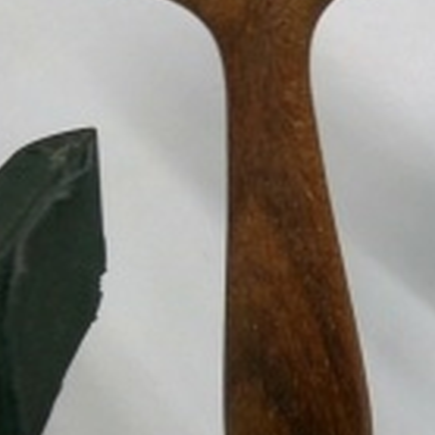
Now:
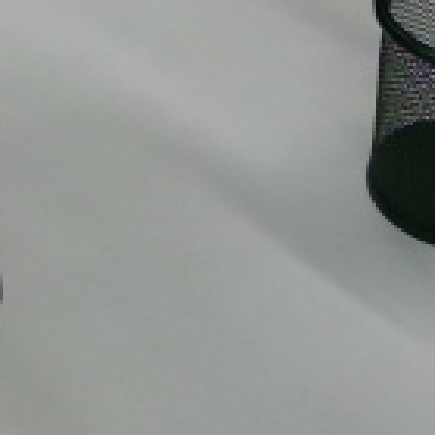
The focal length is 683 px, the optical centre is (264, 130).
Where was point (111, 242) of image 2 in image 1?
[211, 246]
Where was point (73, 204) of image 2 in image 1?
[171, 199]
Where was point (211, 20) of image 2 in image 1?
hidden
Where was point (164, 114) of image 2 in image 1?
hidden
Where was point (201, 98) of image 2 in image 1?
hidden
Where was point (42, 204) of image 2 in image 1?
[138, 194]
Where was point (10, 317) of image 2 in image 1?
[104, 316]
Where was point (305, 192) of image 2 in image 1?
[419, 217]
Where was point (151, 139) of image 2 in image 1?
hidden
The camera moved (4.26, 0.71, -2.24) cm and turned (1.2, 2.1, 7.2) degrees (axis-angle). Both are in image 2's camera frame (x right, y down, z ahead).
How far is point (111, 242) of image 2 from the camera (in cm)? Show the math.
Match in image 1: (211, 246)
Lens distortion: small
Without the rotation = (211, 246) rotated by (-1.2, -2.1, -7.2) degrees = (202, 268)
Shift in x = 202 − 111 = 91 px
Pixels from centre = 202 − 264 = -62 px
Depth = (focal length × move right − pixels from centre × move ahead) / shift = (683 × 4.26 − (-62) × (-2.24)) / 91 = (2909.58 − 138.88) / 91 = 2770.7 / 91 = 30.4 cm
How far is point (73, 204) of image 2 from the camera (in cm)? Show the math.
Match in image 1: (171, 199)
Lens distortion: small
Without the rotation = (171, 199) rotated by (-1.2, -2.1, -7.2) degrees = (156, 227)
Shift in x = 156 − 73 = 83 px
Pixels from centre = 156 − 264 = -108 px
Depth = (focal length × move right − pixels from centre × move ahead) / shift = (683 × 4.26 − (-108) × (-2.24)) / 83 = (2909.58 − 241.92) / 83 = 2667.66 / 83 = 32.1 cm
